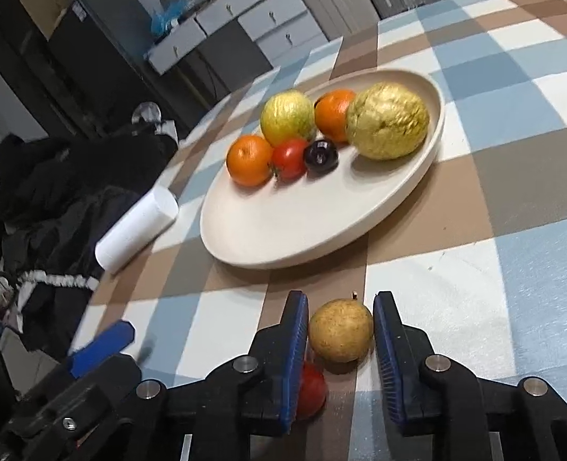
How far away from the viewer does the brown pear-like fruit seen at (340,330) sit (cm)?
approx. 12.9cm
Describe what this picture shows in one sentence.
A black gripper is around a round golden-brown fruit on a checked table, with a red item beside it and a white bowl of assorted fruit behind.
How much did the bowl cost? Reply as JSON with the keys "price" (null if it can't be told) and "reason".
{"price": null, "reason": "The photo can't show what the bowl cost."}
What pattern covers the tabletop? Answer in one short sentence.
It has a check pattern of blue, brown and white.
